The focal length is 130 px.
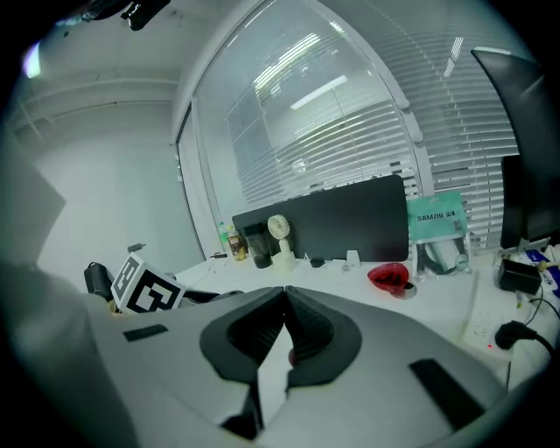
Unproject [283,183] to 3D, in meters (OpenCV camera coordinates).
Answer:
(0.000, -0.171, 0.566)

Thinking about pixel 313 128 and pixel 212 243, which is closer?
pixel 313 128

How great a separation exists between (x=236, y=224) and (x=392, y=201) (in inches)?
28.08

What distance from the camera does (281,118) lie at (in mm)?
482

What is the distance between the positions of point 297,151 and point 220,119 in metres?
0.747

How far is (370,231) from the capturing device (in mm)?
324

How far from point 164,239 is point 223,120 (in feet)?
5.273

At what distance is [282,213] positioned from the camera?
509 millimetres

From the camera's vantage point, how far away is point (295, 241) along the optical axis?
1.647 feet

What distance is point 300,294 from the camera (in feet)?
0.283

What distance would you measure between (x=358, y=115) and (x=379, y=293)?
0.497 m

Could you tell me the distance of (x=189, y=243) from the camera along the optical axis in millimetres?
1606

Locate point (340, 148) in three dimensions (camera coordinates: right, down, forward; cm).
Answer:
(18.7, -24.0, 37.6)

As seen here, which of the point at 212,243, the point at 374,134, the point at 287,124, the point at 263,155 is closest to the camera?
the point at 374,134

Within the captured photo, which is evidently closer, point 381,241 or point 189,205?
point 381,241

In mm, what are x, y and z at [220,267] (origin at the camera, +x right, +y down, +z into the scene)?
(-356, 255, 684)

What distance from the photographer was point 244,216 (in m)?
0.664

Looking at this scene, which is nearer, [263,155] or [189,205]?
[263,155]

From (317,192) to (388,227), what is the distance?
0.226m

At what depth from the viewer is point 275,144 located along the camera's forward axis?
0.540 m

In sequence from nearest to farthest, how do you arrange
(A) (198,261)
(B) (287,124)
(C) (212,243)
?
(B) (287,124)
(C) (212,243)
(A) (198,261)

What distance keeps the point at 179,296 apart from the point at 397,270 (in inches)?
17.02

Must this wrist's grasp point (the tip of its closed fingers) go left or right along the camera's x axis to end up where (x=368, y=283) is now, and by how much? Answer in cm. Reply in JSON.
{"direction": "right", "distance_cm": 22.7}

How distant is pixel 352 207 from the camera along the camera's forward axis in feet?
1.121

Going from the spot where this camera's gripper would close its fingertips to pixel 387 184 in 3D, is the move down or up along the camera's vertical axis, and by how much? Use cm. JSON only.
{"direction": "up", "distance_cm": 14.7}

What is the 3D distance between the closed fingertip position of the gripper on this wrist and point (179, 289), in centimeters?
12.9

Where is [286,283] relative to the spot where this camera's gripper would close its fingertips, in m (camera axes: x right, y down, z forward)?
(0.018, 0.143, 0.297)
